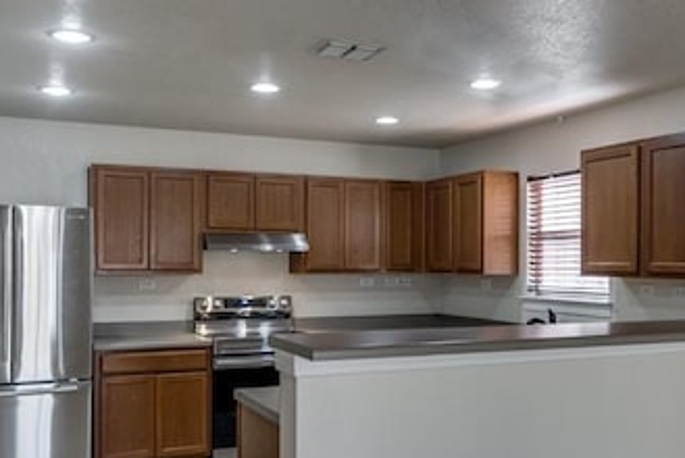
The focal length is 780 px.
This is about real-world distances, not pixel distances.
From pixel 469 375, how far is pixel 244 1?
1.66 metres

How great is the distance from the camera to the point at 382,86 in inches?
176

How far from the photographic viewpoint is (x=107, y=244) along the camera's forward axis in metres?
5.63

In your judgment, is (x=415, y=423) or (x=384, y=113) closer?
(x=415, y=423)

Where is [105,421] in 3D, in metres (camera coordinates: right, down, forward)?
(-1.54, 1.26, 5.18)

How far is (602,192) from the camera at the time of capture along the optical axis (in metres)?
4.39

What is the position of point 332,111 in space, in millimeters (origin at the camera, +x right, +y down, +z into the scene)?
(-62, -773, 5228)

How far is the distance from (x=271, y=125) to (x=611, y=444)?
3613mm

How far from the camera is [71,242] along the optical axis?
5.03 meters

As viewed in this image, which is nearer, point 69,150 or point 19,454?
point 19,454

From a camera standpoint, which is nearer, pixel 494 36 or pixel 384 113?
pixel 494 36

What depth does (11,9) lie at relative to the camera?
3259mm

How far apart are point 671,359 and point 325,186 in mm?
3615

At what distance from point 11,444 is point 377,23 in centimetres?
339

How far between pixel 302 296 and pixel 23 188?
7.34ft

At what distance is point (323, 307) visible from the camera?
21.6ft

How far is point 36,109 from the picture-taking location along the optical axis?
5.37m

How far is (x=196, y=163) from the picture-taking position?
616 centimetres

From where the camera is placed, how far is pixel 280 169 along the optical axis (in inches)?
252

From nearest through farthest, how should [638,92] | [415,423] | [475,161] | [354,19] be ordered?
[415,423], [354,19], [638,92], [475,161]

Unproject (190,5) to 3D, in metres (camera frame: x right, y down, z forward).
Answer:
(-0.59, -0.87, 3.15)

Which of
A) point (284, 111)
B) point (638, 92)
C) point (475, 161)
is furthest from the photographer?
point (475, 161)

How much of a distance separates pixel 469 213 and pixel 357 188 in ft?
3.27
